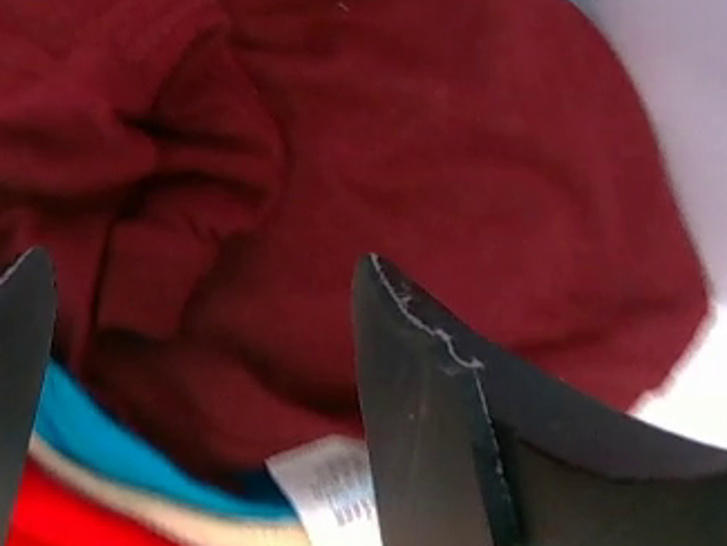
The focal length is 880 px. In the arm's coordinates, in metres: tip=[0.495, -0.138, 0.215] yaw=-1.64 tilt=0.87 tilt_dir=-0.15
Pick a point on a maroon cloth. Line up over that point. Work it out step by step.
Maroon cloth: at (119, 39)
Going straight down, the gripper lands at: (187, 246)
Gap right in the picture ≈ -0.015 m
Gap up in the picture ≈ 0.046 m
Picture right, in the arm's axes = (cos(yaw), sin(yaw)) = (cos(-1.64), sin(-1.64)) = (-0.069, -0.998)
Picture up, in the arm's axes = (-sin(yaw), cos(yaw)) = (0.998, -0.069)
Move = gap right × picture right + gap up × picture up = -0.015 × (-0.069, -0.998) + 0.046 × (0.998, -0.069) = (0.047, 0.012) m
Target = tip + move = (0.495, -0.138) + (0.047, 0.012) = (0.542, -0.126) m
Length of the move = √(0.047² + 0.012²) = 0.049 m
Lined up to begin with (within 0.02 m)? 0.049 ≥ 0.02, so no
